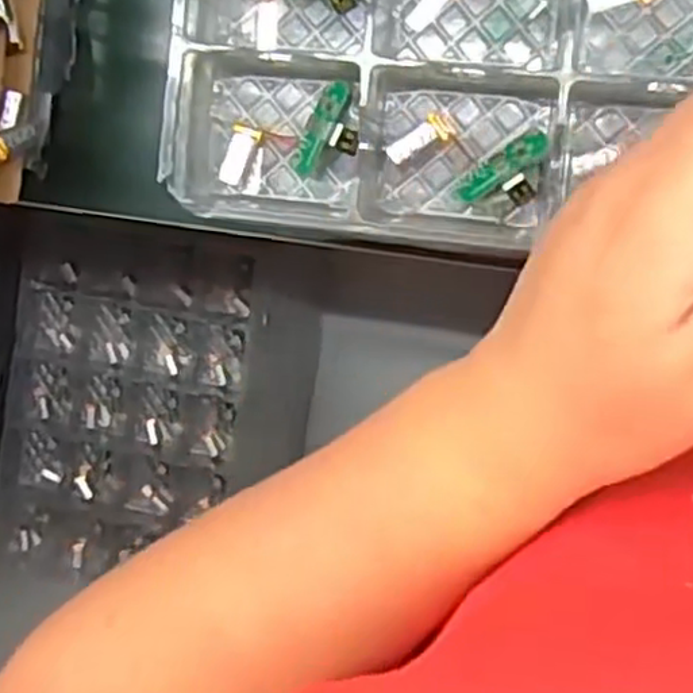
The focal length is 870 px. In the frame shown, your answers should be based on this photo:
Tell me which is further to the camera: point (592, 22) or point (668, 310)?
point (592, 22)

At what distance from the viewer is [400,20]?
410mm

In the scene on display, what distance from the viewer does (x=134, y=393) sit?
112.8 centimetres

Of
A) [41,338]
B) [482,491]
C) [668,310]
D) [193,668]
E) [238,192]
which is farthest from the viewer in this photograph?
[41,338]

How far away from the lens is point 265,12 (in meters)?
0.435

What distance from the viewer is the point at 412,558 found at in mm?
246

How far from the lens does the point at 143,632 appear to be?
28.9 cm

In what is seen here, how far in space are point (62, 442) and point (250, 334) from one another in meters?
0.308

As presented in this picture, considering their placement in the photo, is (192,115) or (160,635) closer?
(160,635)

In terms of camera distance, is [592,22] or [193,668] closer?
[193,668]

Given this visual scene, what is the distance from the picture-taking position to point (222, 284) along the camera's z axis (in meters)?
1.068

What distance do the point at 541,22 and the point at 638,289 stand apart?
0.812ft

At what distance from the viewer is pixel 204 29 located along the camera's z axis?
0.425 m

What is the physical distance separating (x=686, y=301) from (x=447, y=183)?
0.233 m

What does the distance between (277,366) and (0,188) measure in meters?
0.608

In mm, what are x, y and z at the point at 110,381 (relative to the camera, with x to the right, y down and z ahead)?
(-297, 41, 1133)

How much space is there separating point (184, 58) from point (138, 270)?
0.716m

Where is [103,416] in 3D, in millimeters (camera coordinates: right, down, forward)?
(-307, 86, 1145)

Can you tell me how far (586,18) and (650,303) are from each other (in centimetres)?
24.8

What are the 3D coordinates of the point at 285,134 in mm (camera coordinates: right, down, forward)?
(-30, -107, 433)

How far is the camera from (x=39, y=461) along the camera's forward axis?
1.178 metres

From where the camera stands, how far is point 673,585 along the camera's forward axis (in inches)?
7.69

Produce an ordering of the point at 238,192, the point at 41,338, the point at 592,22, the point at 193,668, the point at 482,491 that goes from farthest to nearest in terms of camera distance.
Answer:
the point at 41,338 > the point at 238,192 > the point at 592,22 > the point at 193,668 > the point at 482,491
